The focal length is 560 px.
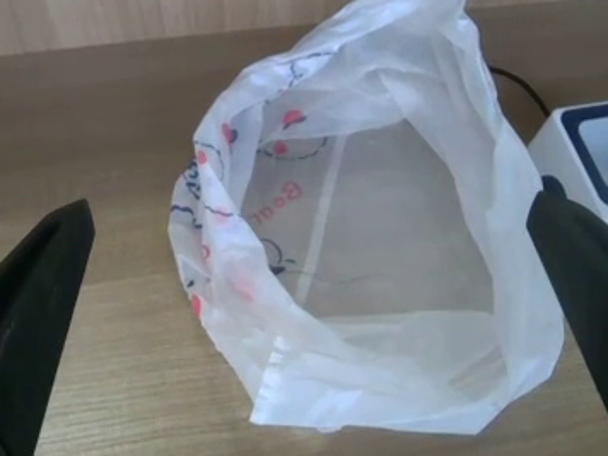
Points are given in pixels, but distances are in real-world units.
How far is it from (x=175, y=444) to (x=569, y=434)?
26.2 cm

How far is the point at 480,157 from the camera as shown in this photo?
405mm

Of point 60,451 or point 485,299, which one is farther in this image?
point 485,299

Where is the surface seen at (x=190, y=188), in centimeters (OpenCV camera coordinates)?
(-8.7, -3.0, 42.5)

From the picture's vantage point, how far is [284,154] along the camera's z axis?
1.568ft

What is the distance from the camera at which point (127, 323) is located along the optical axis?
0.388 m

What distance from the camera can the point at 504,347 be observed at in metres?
0.326

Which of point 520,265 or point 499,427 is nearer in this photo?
point 520,265

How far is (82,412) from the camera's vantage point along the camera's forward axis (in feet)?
1.156

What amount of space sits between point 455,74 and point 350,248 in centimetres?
14.8

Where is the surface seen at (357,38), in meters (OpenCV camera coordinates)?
(0.041, -0.146, 0.440)

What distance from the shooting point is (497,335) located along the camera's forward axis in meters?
0.332

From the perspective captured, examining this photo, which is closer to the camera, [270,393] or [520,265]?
[270,393]

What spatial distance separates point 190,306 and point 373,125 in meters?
0.228

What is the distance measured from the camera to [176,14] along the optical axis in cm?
52.9

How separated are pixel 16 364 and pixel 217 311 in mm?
273

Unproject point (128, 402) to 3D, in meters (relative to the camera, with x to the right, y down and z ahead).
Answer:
(-0.116, 0.116, 0.359)

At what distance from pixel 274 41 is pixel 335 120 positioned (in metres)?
0.126

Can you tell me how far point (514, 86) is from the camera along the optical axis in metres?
0.559

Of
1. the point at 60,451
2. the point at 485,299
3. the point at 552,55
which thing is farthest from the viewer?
the point at 552,55

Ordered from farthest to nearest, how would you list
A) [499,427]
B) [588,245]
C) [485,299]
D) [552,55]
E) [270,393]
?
[552,55] → [485,299] → [499,427] → [270,393] → [588,245]

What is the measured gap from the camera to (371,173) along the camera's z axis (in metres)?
0.477

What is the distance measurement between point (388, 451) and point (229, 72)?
0.359 m
